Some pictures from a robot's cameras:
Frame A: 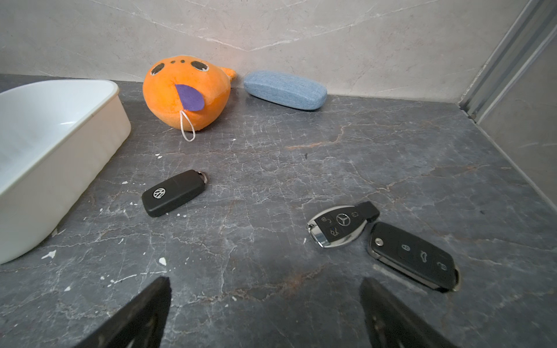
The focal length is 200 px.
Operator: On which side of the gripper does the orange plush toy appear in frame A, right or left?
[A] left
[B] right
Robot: A
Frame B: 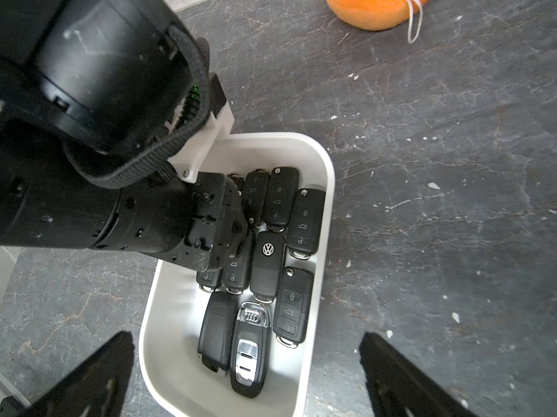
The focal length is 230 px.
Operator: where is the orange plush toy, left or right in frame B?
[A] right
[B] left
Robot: A
